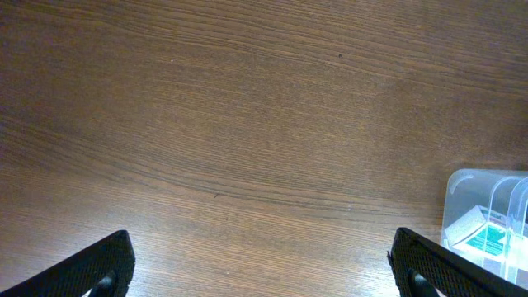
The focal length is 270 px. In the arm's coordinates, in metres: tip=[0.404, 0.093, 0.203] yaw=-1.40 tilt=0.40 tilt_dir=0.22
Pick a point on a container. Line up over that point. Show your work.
Container: pixel (484, 226)
Going straight down, the gripper lands at: (268, 167)
Gap right in the picture ≈ 0.223 m
Gap up in the picture ≈ -0.055 m
Picture right, in the arm's axes = (cos(yaw), sin(yaw)) = (cos(-1.40), sin(-1.40)) = (0.170, -0.985)
Picture up, in the arm's axes = (-sin(yaw), cos(yaw)) = (0.985, 0.170)
Move = gap right * picture right + gap up * picture up = 0.223 * (0.170, -0.985) + (-0.055) * (0.985, 0.170) = (-0.016, -0.229) m
Goal = tip + move = (0.404, 0.093) + (-0.016, -0.229) = (0.388, -0.136) m
Length of the move = sqrt((-0.016)^2 + (-0.229)^2) = 0.230 m
Lined up to begin with (within 0.02 m)? 0.230 >= 0.02, so no
